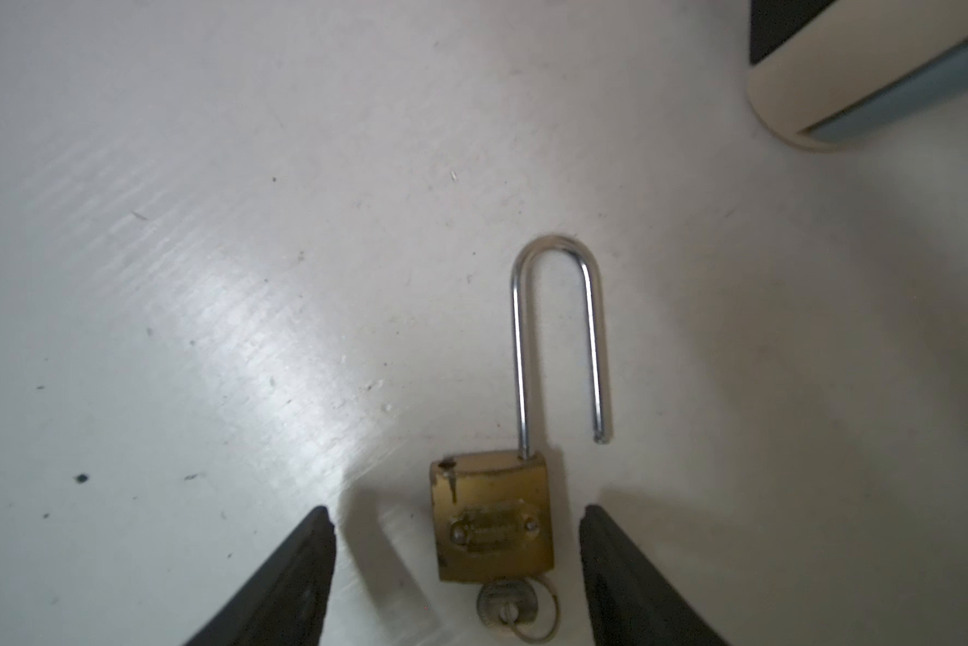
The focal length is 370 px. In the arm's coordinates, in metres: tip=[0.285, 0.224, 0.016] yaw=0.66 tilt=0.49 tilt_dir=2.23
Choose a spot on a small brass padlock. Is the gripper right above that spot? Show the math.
Small brass padlock: at (490, 491)
Going straight down, the gripper lands at: (454, 527)
Gap right in the image ≈ 0.009 m
Gap up in the image ≈ 0.010 m
Image right, in the arm's axes = (cos(yaw), sin(yaw)) = (cos(0.66), sin(0.66)) = (0.790, 0.613)
Image up, in the arm's axes = (-sin(yaw), cos(yaw)) = (-0.613, 0.790)
Move = gap right · image right + gap up · image up = 0.009 · (0.790, 0.613) + 0.010 · (-0.613, 0.790) = (0.001, 0.013) m
Target = tip + move = (0.285, 0.224) + (0.001, 0.013) = (0.286, 0.237) m
Length of the move = √(0.001² + 0.013²) = 0.013 m
Lined up (within 0.02 m)? 0.013 < 0.02, so yes
